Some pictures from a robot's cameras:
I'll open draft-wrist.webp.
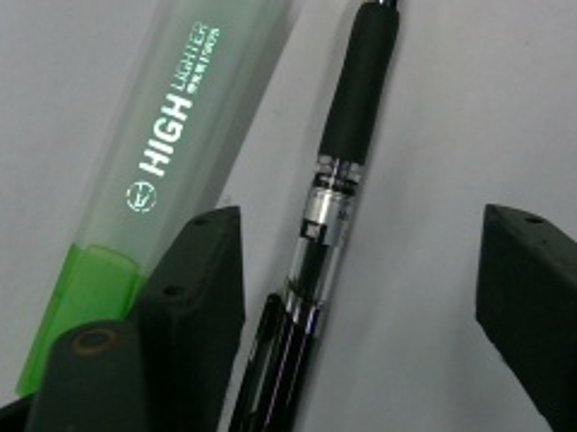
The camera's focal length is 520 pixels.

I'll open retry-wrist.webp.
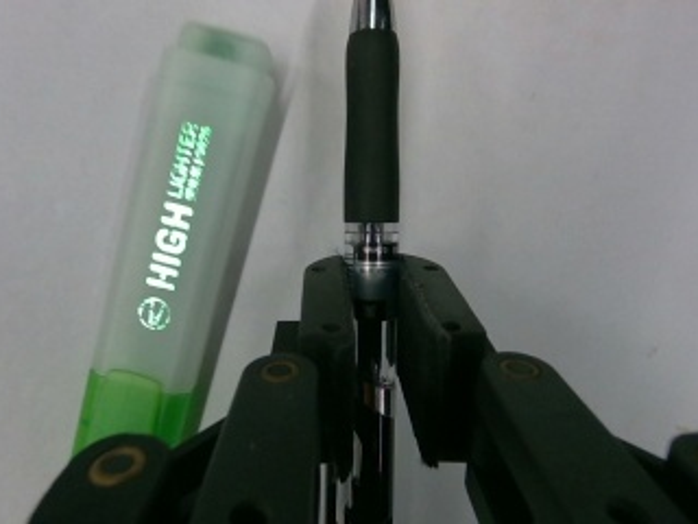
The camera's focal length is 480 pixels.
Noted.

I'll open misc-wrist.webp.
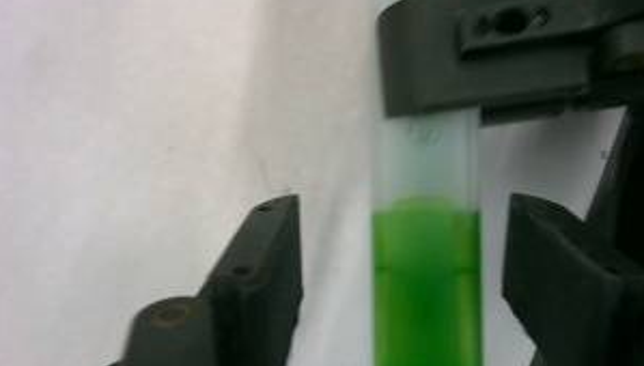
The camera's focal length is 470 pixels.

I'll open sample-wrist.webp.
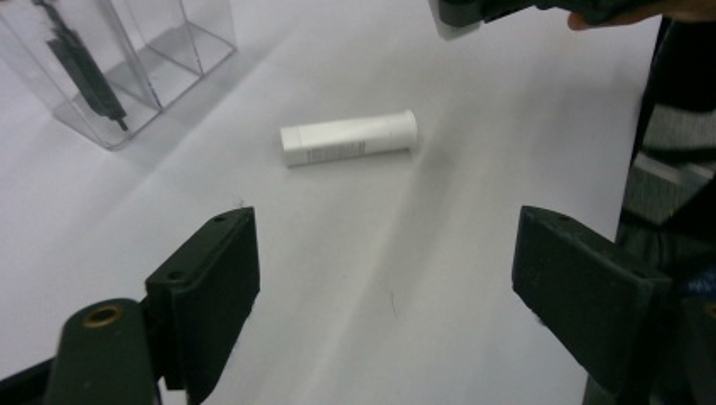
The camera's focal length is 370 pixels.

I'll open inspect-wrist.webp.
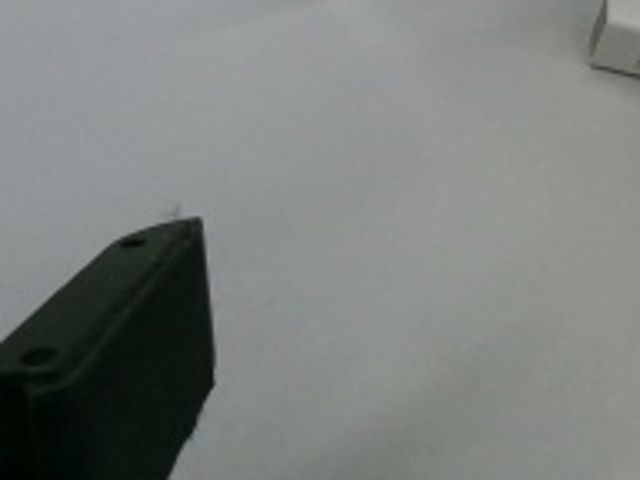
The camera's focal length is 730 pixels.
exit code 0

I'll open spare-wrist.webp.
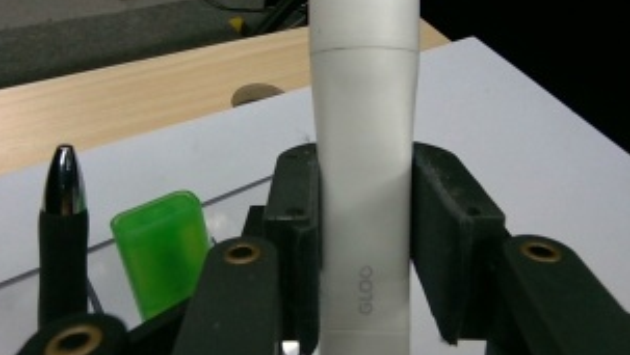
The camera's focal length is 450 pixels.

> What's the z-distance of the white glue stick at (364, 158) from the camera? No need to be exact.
83mm
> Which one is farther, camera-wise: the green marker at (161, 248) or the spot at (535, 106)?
the spot at (535, 106)
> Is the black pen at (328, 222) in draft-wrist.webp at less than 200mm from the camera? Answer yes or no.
yes
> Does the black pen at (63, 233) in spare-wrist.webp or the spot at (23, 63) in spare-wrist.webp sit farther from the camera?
the spot at (23, 63) in spare-wrist.webp
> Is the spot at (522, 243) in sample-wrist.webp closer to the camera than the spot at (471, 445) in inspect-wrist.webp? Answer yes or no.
yes
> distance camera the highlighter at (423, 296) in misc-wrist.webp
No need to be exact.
101mm
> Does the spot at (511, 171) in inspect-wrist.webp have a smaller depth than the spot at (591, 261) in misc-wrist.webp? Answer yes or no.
no
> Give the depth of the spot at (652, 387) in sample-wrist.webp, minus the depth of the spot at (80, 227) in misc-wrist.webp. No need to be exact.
-85mm
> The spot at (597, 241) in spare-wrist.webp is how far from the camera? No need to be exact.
314mm
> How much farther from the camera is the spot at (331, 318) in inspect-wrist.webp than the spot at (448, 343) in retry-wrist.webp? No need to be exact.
99mm
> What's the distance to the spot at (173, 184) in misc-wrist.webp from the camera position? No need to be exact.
154mm
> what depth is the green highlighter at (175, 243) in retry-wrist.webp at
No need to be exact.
103mm
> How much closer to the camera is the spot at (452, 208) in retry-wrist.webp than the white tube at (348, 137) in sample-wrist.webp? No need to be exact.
119mm
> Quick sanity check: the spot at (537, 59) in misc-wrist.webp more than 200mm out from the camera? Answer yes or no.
no
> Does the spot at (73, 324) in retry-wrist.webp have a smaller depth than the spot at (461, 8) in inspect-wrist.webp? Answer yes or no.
yes
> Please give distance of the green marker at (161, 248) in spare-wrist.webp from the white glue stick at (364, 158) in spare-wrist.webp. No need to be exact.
72mm
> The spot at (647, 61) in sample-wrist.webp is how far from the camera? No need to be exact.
350mm
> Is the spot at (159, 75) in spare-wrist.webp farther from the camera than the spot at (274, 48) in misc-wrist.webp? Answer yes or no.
yes
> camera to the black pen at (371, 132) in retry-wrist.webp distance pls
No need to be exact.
85mm
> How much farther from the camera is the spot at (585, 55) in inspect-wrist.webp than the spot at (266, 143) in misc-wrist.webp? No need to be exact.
86mm
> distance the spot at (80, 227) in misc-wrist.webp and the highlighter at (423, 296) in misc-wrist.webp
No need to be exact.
111mm
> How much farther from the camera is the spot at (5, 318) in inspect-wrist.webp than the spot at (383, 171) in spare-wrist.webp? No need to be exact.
83mm
